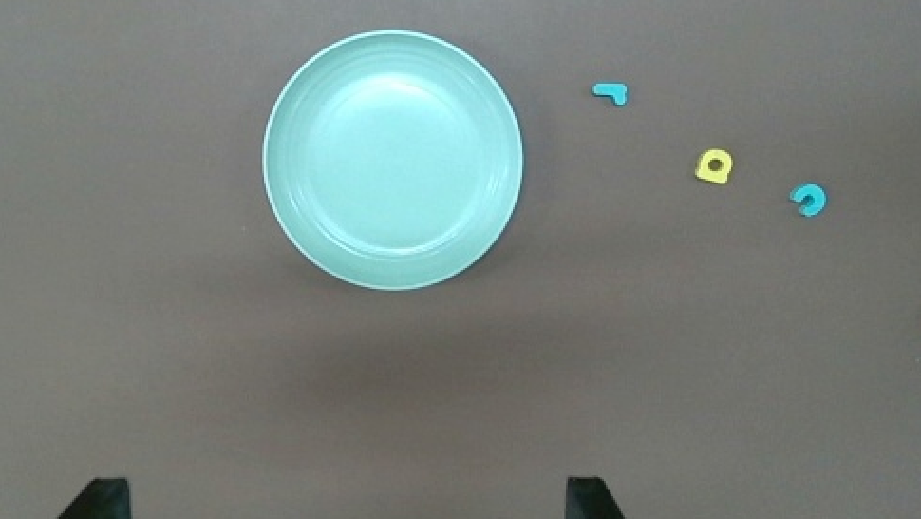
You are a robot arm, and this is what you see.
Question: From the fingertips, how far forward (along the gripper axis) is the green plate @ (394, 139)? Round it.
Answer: about 42 centimeters

